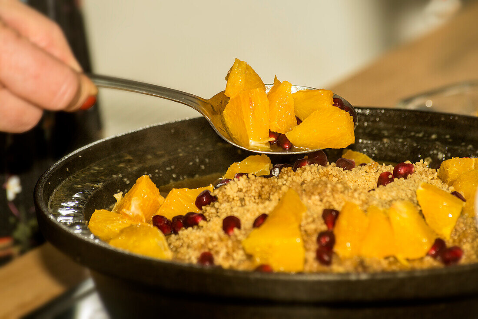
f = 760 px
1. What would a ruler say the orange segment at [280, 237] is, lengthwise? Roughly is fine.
3 centimeters.
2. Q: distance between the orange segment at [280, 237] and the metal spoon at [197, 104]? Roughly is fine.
12 centimeters.
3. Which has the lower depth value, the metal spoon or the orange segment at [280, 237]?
The orange segment.
